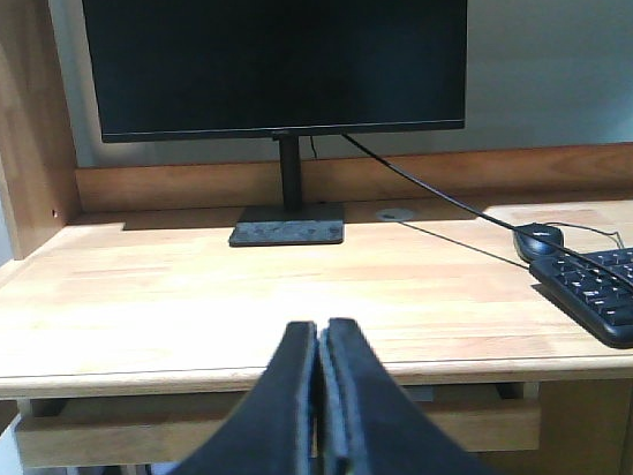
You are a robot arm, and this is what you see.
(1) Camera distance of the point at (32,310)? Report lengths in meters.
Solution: Roughly 0.689 m.
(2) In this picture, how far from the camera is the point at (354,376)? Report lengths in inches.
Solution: Close to 3.6 in.
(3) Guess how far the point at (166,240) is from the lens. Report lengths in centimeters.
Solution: 90.9 cm from the camera.
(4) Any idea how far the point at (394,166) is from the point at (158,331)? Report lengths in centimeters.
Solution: approx 55.2 cm
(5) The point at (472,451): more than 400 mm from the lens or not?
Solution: Yes
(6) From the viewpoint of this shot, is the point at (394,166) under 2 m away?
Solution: Yes
